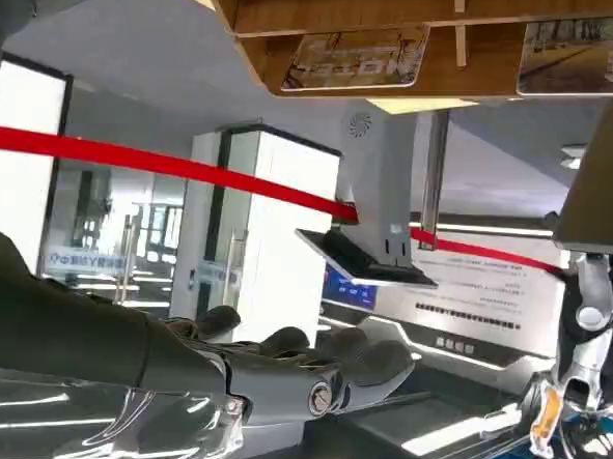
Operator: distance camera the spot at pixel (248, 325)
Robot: About 3.59 m.
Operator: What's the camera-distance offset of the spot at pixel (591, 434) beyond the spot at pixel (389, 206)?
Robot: About 0.32 m.
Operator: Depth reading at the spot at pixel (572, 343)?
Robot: About 1.69 m.
